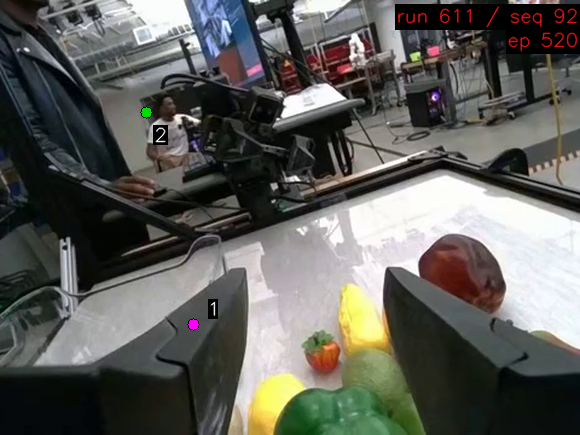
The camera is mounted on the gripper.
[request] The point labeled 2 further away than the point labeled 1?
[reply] Yes
